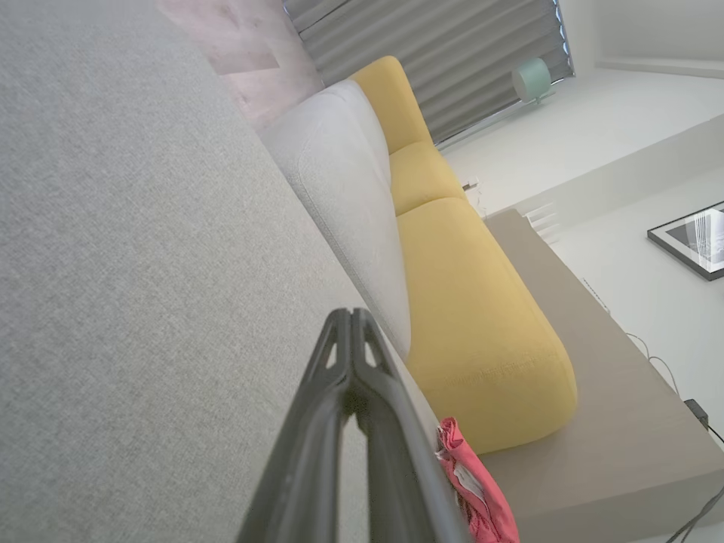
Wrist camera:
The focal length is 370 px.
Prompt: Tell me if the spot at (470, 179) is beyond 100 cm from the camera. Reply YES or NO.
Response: YES

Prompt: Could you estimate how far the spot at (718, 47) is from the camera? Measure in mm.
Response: roughly 2204 mm

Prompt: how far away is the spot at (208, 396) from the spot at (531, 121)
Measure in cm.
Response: roughly 329.7 cm

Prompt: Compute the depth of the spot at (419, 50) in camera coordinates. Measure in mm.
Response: roughly 3299 mm

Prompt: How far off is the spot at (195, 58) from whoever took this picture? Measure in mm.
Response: roughly 392 mm

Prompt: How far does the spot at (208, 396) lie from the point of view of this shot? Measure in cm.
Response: roughly 21.5 cm

